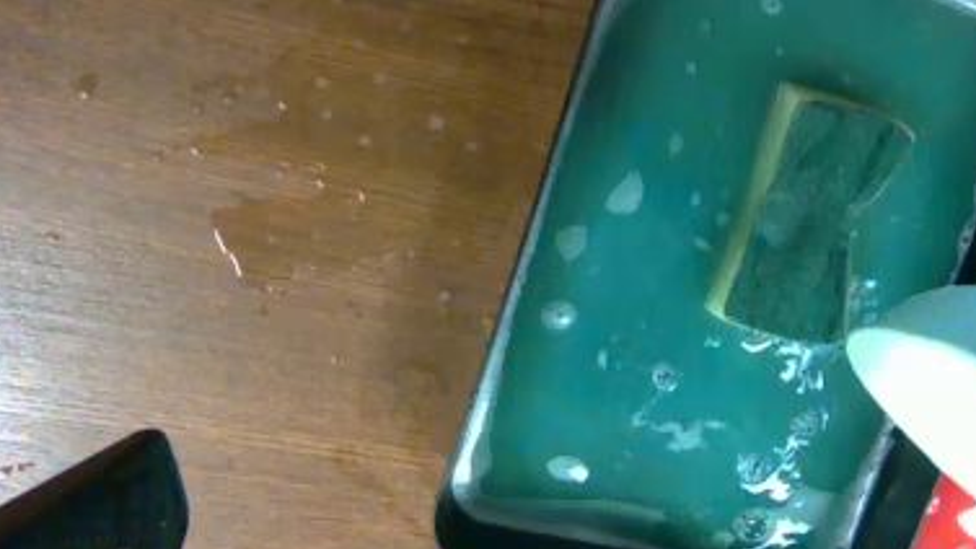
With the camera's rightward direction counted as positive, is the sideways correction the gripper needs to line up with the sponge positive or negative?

positive

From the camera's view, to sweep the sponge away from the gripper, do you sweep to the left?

no

